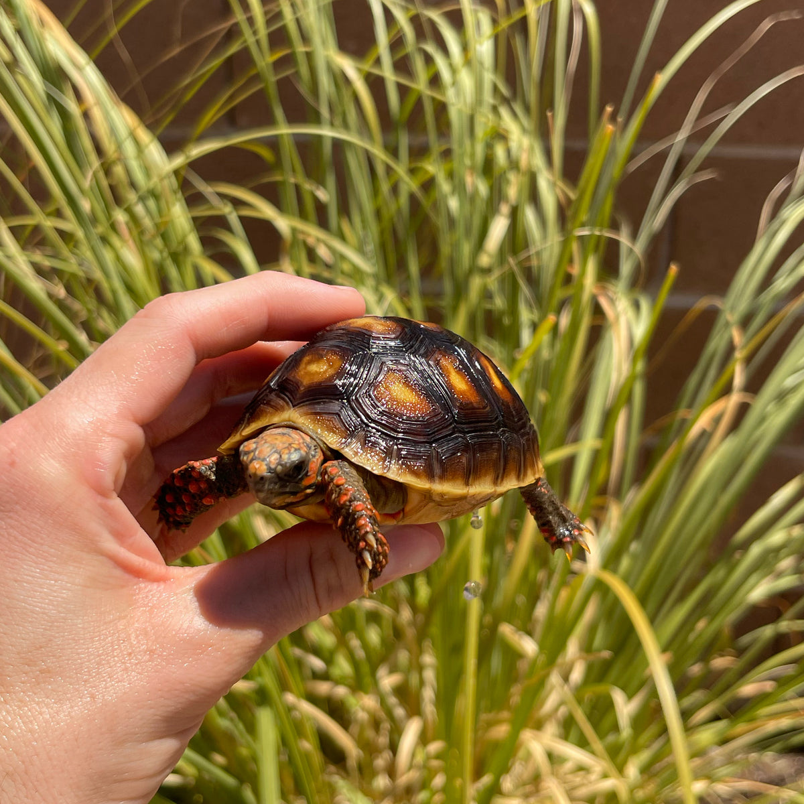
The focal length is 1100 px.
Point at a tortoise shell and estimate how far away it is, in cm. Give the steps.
Position in the image: (403, 413)
Opposite edges: (273, 374), (538, 455)
Size in pixels = √((538 − 273)² + (455 − 374)²) = 277 px
Real size ≈ 6.2 cm
Distance = focal length × real size ÷ size in pixels = 1100 × 6.2 ÷ 277 = 24.6 cm
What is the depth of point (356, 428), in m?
0.237
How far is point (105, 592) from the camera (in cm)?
22.2
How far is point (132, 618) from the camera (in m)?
0.223
